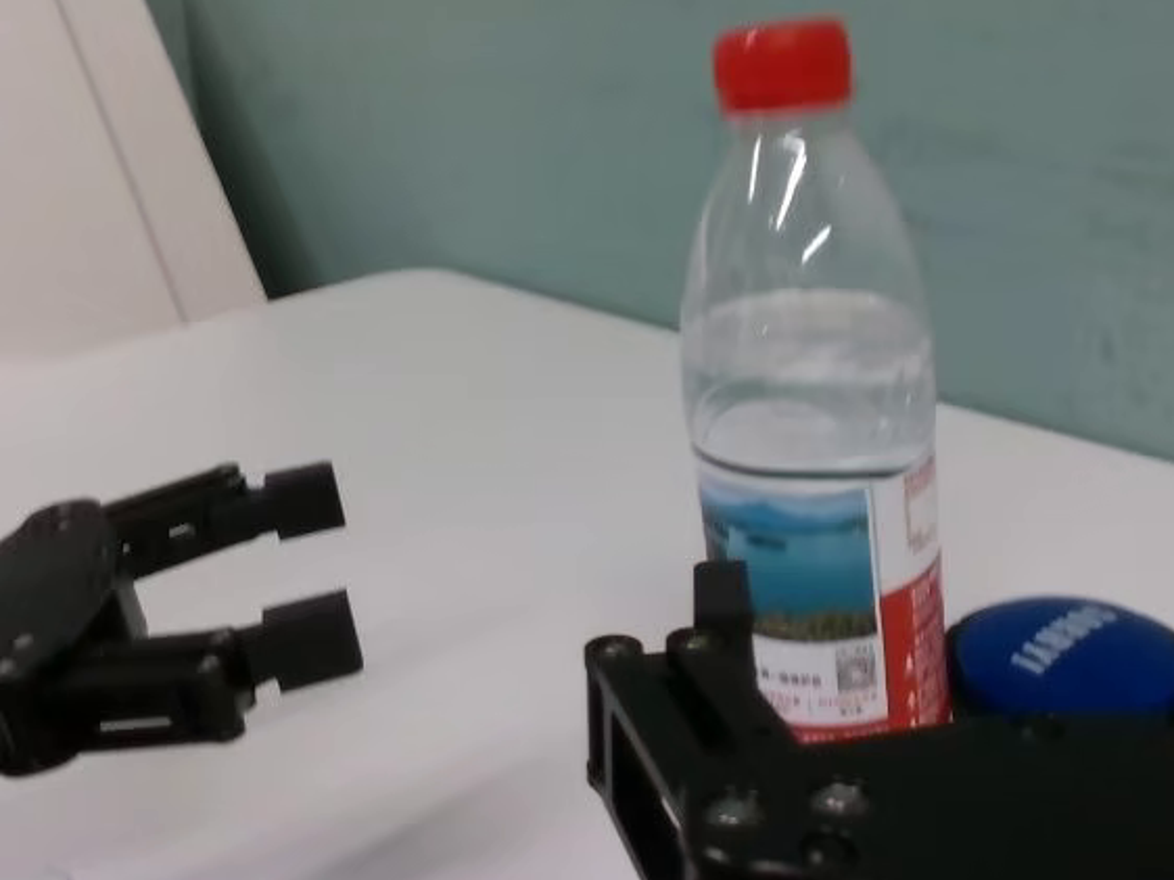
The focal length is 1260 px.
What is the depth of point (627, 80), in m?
0.785
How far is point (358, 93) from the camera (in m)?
1.060
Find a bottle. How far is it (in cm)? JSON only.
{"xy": [805, 314], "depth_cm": 29.6}
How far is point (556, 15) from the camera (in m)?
0.818
